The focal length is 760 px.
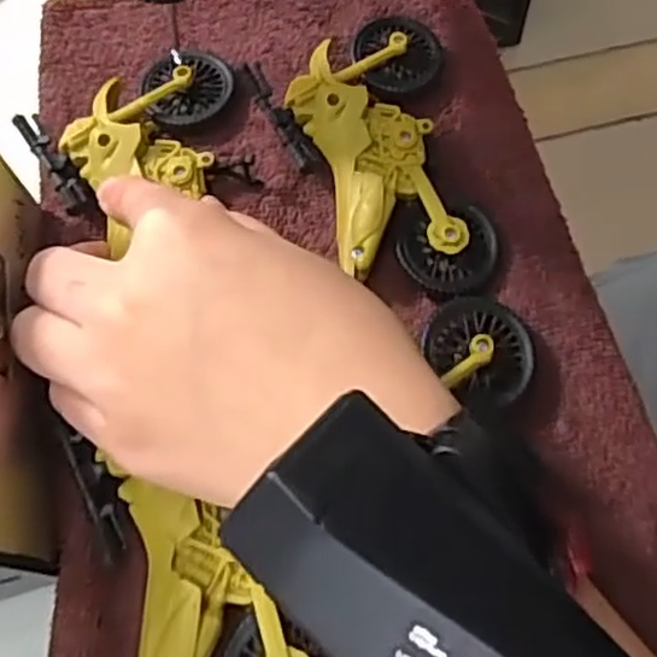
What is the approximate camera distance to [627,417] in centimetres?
25.3

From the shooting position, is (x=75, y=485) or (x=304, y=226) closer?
(x=75, y=485)

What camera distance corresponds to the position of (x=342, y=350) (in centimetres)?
19.3

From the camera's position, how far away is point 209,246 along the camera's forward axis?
0.197 metres

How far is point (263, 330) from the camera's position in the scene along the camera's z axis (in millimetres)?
194

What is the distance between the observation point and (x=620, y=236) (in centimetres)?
117.7

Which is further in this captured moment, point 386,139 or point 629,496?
point 386,139

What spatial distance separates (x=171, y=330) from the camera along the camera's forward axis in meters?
0.196

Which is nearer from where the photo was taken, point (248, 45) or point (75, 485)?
point (75, 485)

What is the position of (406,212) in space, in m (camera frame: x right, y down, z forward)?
(0.029, -0.045, 0.273)

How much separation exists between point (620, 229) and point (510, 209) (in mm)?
992

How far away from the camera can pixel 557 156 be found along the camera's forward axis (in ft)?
3.784

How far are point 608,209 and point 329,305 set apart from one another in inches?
42.77

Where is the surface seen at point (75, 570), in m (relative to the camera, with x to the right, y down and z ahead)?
(-0.069, 0.062, 0.237)

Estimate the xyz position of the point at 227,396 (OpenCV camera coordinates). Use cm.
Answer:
(-2.4, 1.3, 19.4)

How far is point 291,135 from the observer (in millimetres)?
275

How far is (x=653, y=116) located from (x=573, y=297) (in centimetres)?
102.4

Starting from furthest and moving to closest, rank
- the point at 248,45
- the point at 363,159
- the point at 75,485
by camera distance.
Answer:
the point at 248,45 → the point at 363,159 → the point at 75,485

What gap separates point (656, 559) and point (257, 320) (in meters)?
0.141

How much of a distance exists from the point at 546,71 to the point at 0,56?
1020 millimetres

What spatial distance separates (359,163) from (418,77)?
0.164ft

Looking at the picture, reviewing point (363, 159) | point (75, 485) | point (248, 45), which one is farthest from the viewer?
point (248, 45)

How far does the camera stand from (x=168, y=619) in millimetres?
223
